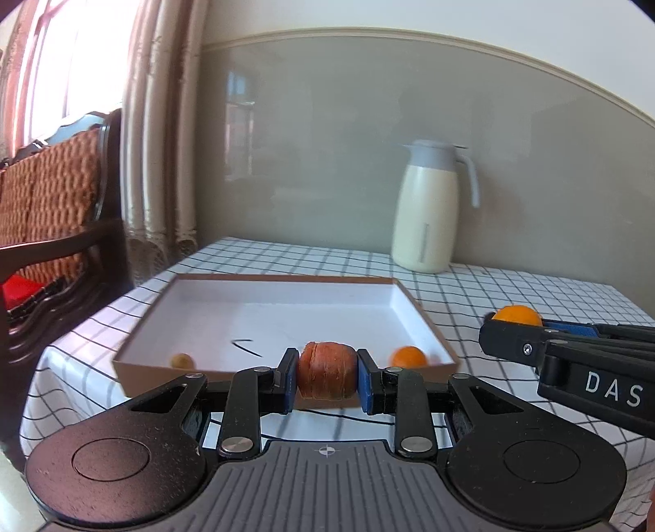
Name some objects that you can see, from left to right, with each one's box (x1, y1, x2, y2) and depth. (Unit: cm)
1. white box: [113, 274, 459, 397], 38.1 cm
2. beige curtain: [121, 0, 208, 283], 62.7 cm
3. small brown potato: [170, 353, 195, 370], 26.7 cm
4. small brown potato: [297, 342, 358, 400], 12.8 cm
5. orange fruit: [390, 346, 428, 368], 29.2 cm
6. cream thermos jug: [392, 140, 479, 273], 57.8 cm
7. orange fruit: [492, 305, 543, 327], 14.1 cm

